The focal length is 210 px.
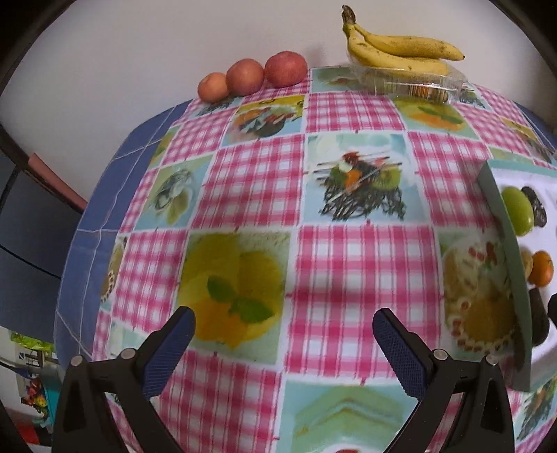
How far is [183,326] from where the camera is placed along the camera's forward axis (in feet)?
0.290

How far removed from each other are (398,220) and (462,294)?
88 millimetres

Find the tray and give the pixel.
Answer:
[515,265]

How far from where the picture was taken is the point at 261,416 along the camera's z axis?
13.0 centimetres

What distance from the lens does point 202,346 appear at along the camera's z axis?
0.551 feet

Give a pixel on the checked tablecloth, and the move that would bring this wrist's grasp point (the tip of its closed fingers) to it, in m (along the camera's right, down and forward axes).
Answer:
(334, 258), offset (0.043, -0.024, 0.040)

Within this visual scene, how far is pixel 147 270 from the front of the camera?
22.2 cm

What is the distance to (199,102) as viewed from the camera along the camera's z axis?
391 millimetres

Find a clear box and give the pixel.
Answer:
(414,84)

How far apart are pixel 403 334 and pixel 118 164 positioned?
0.623 m

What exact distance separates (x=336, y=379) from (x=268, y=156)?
235mm

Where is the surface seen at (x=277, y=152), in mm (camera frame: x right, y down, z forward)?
(-5, -108, 234)

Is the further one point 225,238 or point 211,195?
point 211,195

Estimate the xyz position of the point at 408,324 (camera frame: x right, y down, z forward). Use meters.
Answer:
(0.095, 0.060, 0.133)

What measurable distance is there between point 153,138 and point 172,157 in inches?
6.54

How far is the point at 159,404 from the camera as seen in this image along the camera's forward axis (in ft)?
0.486

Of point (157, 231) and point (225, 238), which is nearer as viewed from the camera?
point (225, 238)

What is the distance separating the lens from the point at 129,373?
50 millimetres

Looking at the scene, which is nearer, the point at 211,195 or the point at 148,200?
the point at 211,195

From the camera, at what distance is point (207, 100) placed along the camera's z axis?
0.344 meters
